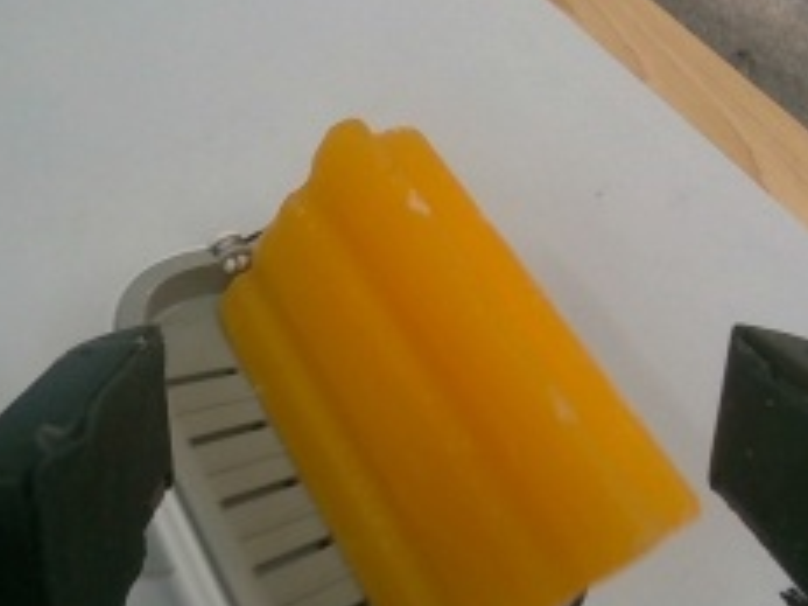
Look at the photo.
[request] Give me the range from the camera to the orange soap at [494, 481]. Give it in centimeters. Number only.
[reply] 14.7
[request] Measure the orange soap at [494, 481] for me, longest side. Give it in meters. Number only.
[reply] 0.104
